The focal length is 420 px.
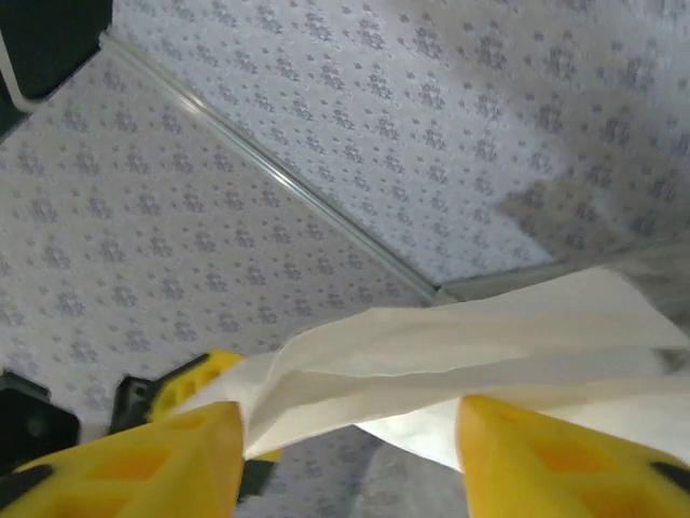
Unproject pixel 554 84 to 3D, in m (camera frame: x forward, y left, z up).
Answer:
(0.551, -0.275, 0.231)

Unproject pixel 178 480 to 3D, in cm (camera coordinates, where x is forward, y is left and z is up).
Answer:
(6.2, 2.5, -3.3)

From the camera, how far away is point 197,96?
35.15 inches

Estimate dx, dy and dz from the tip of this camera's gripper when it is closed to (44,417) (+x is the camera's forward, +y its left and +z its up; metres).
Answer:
(0.084, 0.130, -0.032)

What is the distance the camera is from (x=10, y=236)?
0.71m

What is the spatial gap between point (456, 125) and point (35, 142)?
74.5 cm

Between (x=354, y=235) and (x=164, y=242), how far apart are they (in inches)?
17.46

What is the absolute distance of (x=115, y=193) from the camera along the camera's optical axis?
809 mm

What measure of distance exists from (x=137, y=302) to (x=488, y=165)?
688 mm

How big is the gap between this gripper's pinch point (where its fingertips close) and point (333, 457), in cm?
94.0

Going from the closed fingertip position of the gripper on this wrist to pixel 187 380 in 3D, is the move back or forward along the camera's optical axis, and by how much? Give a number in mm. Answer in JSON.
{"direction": "forward", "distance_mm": 105}

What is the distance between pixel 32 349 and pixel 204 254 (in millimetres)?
332

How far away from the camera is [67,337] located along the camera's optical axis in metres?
0.72

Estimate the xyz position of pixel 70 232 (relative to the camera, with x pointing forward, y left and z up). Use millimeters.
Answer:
(757, 501, 49)

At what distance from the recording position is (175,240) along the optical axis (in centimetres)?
85.0

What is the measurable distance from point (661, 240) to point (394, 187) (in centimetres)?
47.7

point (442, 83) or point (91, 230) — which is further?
point (91, 230)

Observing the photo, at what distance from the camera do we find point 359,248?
1076mm

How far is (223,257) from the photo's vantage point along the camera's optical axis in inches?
35.23

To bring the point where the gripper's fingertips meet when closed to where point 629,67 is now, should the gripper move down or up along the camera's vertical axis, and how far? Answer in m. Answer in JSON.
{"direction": "up", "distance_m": 0.264}

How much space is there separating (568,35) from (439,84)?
0.18 m

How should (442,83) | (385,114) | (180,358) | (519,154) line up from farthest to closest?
1. (180,358)
2. (385,114)
3. (519,154)
4. (442,83)

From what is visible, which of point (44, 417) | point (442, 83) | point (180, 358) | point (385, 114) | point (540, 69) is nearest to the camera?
point (44, 417)

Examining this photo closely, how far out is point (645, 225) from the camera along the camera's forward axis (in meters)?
0.68

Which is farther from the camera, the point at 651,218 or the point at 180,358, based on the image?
the point at 180,358

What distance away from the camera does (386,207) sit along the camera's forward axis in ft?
3.12

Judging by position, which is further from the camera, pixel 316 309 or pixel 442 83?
pixel 316 309
